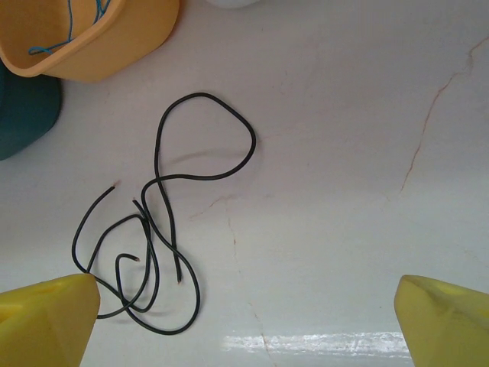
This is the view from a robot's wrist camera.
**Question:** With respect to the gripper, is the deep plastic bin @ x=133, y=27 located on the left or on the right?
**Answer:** For the deep plastic bin @ x=133, y=27, it's left.

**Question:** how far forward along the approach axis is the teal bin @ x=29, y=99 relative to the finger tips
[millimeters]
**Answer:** Roughly 209 mm ahead of the tips.

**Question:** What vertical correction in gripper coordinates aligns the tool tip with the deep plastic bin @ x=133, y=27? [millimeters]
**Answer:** Go 76 mm up.

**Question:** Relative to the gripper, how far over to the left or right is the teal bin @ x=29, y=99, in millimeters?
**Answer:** Something like 201 mm left.

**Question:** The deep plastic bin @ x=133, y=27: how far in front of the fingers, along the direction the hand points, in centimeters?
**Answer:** Approx. 17.2 cm.

